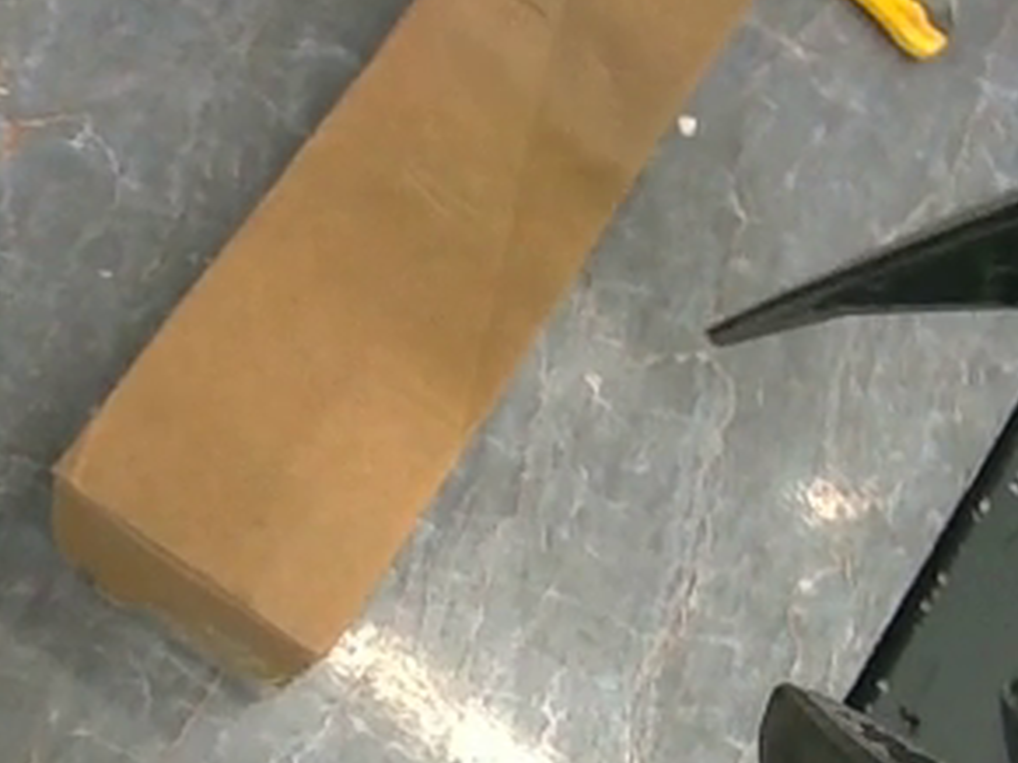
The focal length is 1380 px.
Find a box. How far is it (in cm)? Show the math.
Pixel: (246, 484)
Edges: (291, 165), (529, 344)
Size in pixels = sqrt((529 - 291)^2 + (344 - 165)^2) = 298 px
True size ≈ 6.9 cm
Distance from the camera = focal length * true size / size in pixels = 1380 * 6.9 / 298 = 32.0 cm
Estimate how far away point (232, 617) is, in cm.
30.3
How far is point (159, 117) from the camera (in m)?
0.390
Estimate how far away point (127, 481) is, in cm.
29.4
